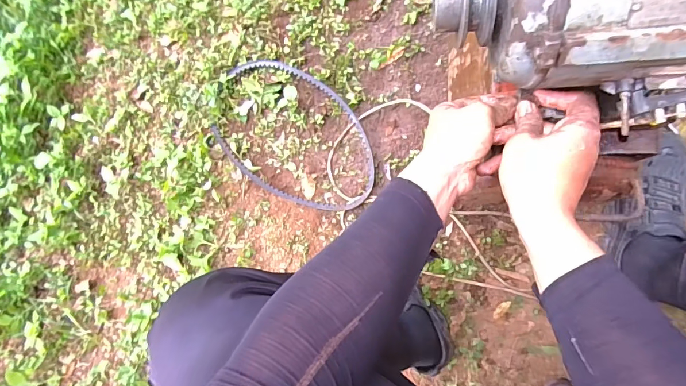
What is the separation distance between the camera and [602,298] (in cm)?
27.9

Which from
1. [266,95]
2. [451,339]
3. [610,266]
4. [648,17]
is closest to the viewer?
[648,17]

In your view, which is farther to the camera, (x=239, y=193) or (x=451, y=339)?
(x=239, y=193)

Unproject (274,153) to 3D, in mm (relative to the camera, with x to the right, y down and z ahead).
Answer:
(-144, -84, 809)

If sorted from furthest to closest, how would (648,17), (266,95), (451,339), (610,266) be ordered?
(266,95) → (451,339) → (610,266) → (648,17)

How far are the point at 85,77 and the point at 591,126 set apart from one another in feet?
3.037

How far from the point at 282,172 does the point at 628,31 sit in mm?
634

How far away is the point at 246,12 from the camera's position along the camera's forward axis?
803mm

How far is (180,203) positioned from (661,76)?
768 millimetres

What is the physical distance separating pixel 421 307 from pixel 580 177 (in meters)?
0.383

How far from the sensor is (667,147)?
619mm

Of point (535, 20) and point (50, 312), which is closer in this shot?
point (535, 20)

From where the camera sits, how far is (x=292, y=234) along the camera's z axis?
784 mm

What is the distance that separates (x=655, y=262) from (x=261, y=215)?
26.20 inches

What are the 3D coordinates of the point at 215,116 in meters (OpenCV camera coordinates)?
(-0.266, -0.159, 0.803)

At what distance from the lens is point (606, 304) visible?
27.6cm

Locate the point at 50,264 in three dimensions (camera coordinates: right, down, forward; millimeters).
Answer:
(-625, 153, 824)

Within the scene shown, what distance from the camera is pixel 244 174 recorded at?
808 mm

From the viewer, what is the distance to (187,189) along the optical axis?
79.8cm

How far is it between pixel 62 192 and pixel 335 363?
802 mm

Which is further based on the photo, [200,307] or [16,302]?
[16,302]

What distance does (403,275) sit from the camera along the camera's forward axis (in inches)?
12.08

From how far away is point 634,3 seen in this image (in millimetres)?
254
